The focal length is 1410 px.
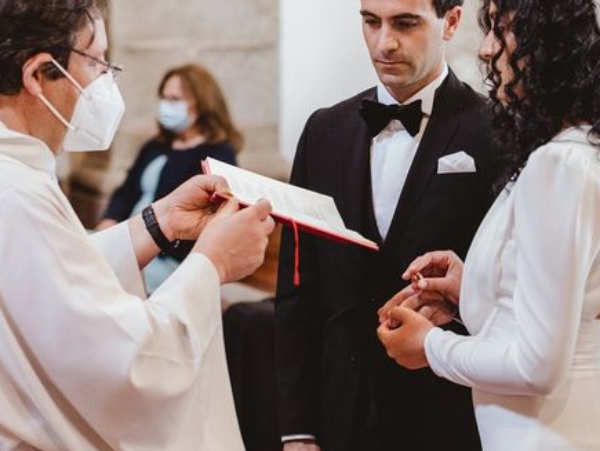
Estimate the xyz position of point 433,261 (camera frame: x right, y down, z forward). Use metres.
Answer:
(0.23, 0.06, 2.47)

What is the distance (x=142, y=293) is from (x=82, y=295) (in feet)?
1.74

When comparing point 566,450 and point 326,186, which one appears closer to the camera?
point 566,450

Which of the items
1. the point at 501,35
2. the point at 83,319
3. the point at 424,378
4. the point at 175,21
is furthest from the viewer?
the point at 175,21

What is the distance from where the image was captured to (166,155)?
18.2 feet

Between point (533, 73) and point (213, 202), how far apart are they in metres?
0.62

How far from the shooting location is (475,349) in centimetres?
223

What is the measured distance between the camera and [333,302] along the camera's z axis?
8.78 ft

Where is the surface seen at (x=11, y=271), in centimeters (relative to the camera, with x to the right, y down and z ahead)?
(-38, 6, 188)

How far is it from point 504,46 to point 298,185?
691mm

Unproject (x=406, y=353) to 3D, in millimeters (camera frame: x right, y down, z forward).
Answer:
(180, 217, 2390)

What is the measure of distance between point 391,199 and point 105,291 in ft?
2.80

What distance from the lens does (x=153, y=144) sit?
18.4ft

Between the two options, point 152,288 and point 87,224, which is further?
point 87,224

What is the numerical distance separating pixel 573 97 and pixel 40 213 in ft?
2.78

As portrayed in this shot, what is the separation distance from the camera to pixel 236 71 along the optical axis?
6894mm

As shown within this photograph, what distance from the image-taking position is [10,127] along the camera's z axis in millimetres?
2041

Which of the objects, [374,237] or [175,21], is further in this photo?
[175,21]

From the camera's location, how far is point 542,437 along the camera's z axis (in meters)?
2.24

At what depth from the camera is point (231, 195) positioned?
2239 mm

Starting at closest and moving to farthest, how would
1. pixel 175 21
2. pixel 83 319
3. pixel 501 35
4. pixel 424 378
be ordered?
pixel 83 319
pixel 501 35
pixel 424 378
pixel 175 21

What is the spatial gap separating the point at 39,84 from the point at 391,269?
2.74 ft

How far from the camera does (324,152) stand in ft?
8.92
